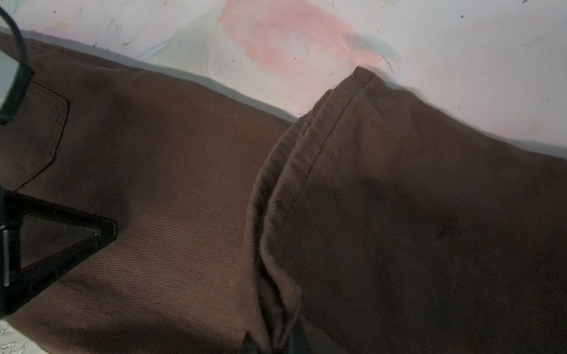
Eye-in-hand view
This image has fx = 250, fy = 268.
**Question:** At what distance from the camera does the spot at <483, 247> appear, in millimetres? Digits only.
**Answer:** 170

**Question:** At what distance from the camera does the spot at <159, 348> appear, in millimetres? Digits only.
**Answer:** 163

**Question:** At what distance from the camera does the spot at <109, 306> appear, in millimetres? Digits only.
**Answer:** 174

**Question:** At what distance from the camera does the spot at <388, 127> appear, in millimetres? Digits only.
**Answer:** 197

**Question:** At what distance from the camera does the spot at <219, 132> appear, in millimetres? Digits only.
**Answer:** 215

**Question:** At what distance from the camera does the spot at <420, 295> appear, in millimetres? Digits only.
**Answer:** 163

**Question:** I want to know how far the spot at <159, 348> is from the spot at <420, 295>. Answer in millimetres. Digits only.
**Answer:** 174

